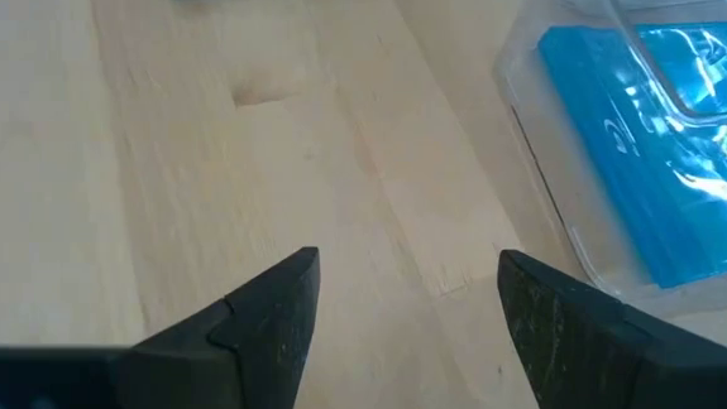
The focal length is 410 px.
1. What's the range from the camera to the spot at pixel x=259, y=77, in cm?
roughly 18.4 cm
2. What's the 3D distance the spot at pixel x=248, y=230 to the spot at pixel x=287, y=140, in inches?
roughly 1.7 in
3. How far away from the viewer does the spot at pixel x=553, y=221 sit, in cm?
roughly 17.7 cm
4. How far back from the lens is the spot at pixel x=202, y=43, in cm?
roughly 18.7 cm
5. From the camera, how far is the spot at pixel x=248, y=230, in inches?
roughly 6.0 in
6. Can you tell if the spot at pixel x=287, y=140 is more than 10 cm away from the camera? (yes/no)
yes
